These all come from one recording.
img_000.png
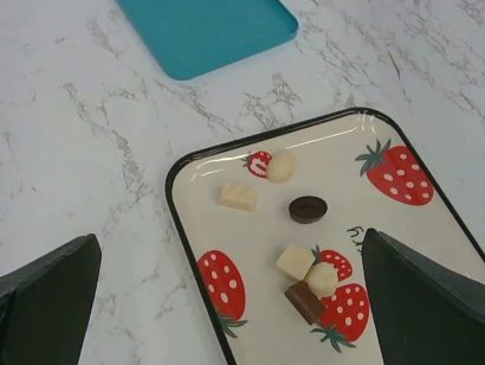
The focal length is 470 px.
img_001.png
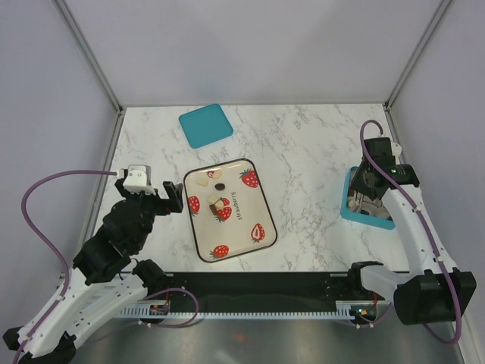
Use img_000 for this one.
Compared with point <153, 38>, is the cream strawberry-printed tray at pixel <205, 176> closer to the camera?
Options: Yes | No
Yes
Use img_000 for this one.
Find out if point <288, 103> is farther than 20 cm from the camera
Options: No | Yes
Yes
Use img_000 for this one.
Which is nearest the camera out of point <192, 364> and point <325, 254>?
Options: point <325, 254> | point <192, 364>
point <192, 364>
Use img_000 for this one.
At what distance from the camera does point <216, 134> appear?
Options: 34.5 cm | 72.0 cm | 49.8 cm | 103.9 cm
49.8 cm
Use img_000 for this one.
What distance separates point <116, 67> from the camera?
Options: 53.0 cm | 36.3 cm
53.0 cm
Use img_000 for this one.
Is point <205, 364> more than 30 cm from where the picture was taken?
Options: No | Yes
Yes
